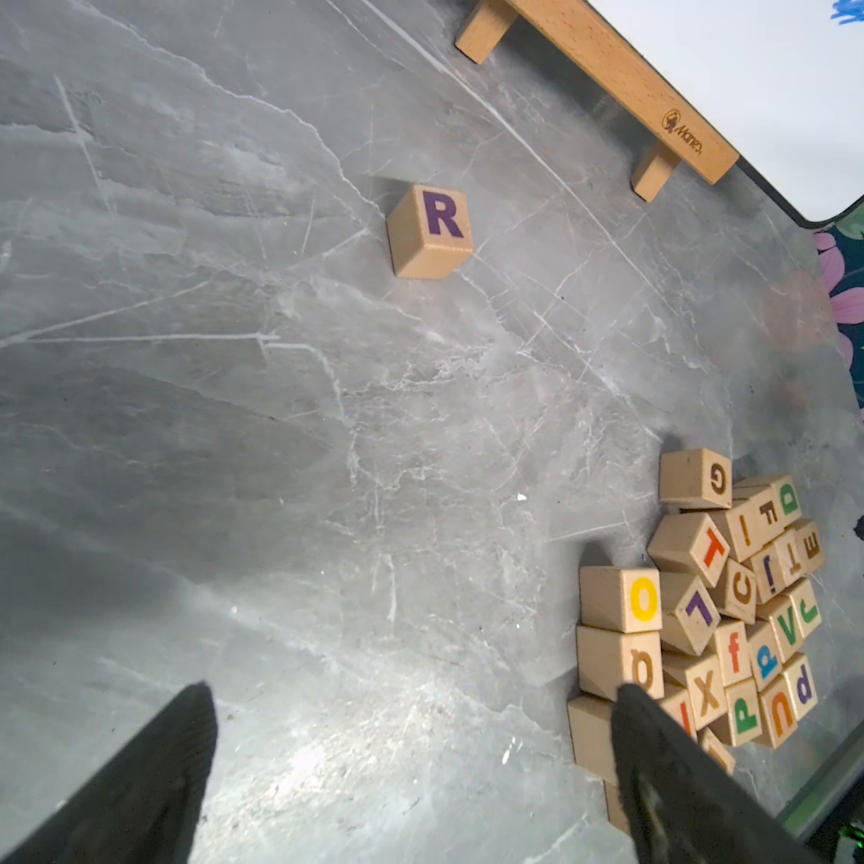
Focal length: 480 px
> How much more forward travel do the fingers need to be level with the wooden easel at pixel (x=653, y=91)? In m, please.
About 0.283 metres.
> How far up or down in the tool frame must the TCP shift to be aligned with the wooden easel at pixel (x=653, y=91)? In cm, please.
Up 12.9 centimetres.
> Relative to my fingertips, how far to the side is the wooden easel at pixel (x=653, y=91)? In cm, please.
Right 13.9 centimetres.
